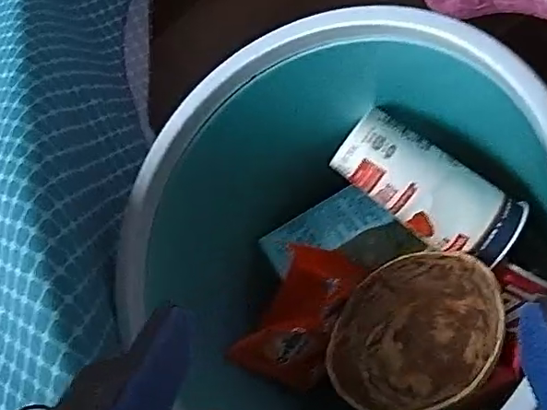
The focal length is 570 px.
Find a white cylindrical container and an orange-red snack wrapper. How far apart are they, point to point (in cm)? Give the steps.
White cylindrical container: at (431, 189), depth ~ 31.5 cm
Orange-red snack wrapper: at (297, 318), depth ~ 33.1 cm
Offset in the image plane ~ 11.0 cm
Depth offset = 33.1 - 31.5 = 1.6 cm
Distance = sqrt(offset in the image plane**2 + depth offset**2) = sqrt(11.0**2 + 1.6**2) = 11.1 cm
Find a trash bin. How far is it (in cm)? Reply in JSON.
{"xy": [366, 51], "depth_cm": 29.0}
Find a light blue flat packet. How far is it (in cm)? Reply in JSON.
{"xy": [329, 230], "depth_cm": 35.5}
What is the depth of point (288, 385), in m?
0.331
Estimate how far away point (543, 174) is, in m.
0.246
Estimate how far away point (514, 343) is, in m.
0.276
